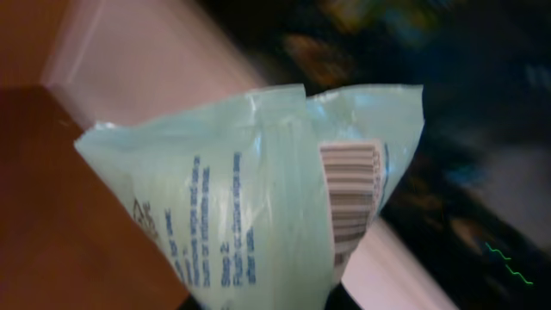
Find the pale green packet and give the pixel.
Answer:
(257,198)

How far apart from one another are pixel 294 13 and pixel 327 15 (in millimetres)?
54

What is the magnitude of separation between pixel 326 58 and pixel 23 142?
0.62 metres

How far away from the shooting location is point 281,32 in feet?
1.55

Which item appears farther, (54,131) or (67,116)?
(67,116)

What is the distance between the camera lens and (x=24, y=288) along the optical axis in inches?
17.20

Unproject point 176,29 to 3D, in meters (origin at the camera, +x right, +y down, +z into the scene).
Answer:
(-0.175, -0.223, 0.491)

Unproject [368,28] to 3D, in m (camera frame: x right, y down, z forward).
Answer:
(0.146, -0.201, 0.440)

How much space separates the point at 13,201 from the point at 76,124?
0.763 ft

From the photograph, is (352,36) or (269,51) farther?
(269,51)

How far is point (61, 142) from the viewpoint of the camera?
616 millimetres

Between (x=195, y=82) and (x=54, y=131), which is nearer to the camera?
(x=195, y=82)

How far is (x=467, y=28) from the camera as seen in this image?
0.41 m

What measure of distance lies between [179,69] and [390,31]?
0.37 metres

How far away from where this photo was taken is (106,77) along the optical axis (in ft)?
1.92

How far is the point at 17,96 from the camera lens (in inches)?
24.10

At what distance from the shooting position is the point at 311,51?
1.541ft

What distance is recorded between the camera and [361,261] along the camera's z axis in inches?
20.29
